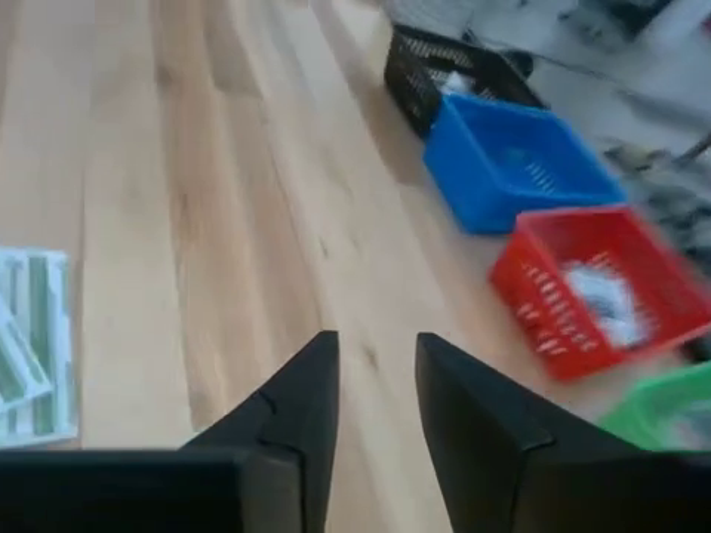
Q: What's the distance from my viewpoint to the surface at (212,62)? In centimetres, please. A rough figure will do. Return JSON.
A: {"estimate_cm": 39}
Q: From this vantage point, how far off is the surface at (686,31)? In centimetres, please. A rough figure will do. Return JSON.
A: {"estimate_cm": 407}
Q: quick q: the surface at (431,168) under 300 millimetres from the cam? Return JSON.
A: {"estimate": false}
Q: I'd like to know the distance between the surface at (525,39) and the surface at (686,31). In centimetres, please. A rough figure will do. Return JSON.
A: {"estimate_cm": 137}
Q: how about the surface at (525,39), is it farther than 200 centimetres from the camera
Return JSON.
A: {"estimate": true}
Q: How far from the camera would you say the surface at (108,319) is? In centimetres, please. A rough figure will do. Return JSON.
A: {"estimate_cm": 22}
